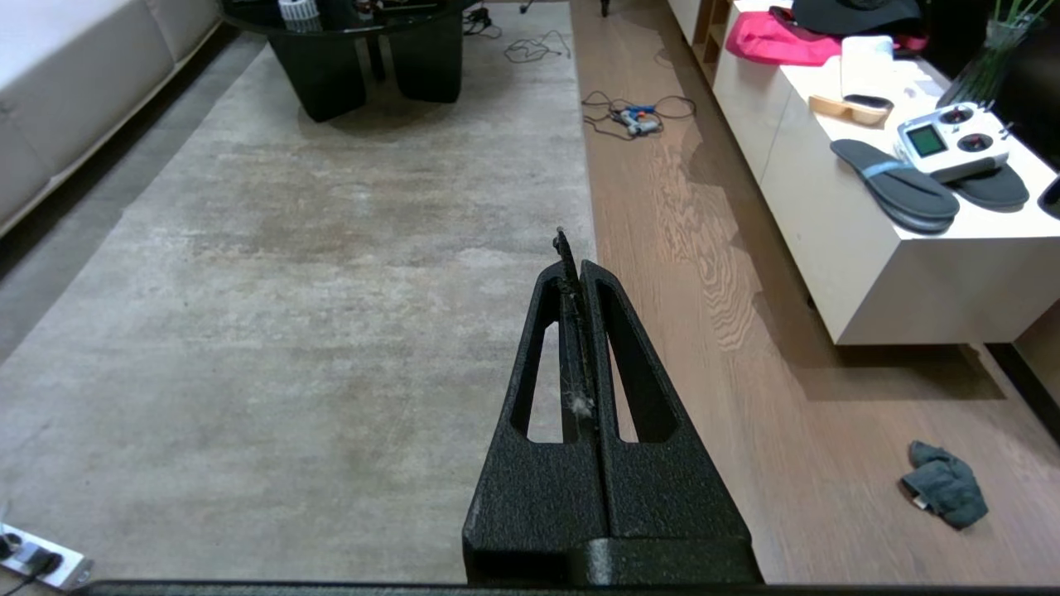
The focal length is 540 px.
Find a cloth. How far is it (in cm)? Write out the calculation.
Location: (944, 492)
Edge pixels: (928, 511), (960, 459)
Size in the image = sqrt((960 - 928)^2 + (511 - 459)^2) = 61 px
True size: about 11.3 cm
Depth = focal length * true size / size in the image = 540 * 11.3 / 61 = 100.0 cm
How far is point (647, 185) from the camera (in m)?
1.688
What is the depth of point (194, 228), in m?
1.572
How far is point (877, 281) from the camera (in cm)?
98.6
